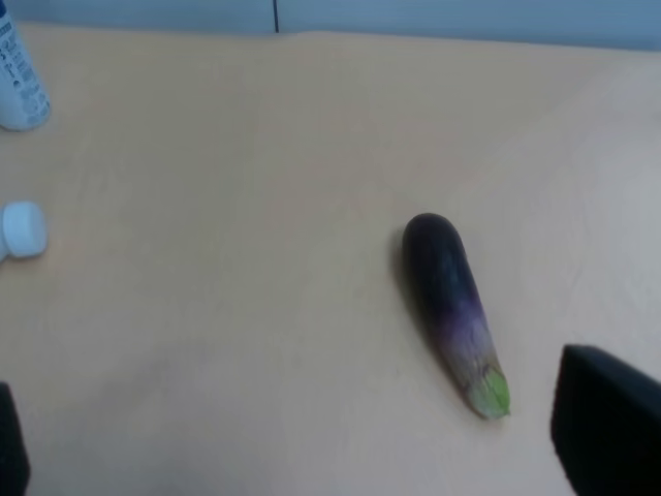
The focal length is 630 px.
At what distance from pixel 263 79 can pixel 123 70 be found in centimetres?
13.8

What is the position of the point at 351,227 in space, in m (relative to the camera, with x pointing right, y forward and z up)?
(0.012, 0.507, 0.027)

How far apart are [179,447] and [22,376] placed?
0.121 m

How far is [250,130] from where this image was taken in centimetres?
57.5

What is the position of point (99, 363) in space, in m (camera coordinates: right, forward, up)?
(-0.160, 0.431, -0.069)

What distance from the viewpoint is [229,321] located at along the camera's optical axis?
452mm

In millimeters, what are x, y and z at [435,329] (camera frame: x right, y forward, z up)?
(67, 430, -46)

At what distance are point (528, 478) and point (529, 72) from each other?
41.0 centimetres

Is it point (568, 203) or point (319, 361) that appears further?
point (568, 203)

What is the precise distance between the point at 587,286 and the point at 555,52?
299 mm

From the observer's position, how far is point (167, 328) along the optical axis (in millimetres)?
448

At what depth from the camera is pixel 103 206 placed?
0.517m

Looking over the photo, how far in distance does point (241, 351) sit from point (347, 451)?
0.100 m

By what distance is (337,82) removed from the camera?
62.2cm

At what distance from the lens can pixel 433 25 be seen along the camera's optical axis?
0.708 metres

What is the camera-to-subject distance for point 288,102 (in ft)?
1.973

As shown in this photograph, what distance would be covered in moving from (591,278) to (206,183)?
316 millimetres

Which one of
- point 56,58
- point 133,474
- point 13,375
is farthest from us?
point 56,58

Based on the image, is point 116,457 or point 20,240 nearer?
point 116,457

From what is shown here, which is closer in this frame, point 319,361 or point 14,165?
point 319,361

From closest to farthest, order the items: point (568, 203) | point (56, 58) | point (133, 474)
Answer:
point (133, 474), point (568, 203), point (56, 58)

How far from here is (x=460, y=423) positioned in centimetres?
40.9

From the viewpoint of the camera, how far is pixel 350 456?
0.395 m
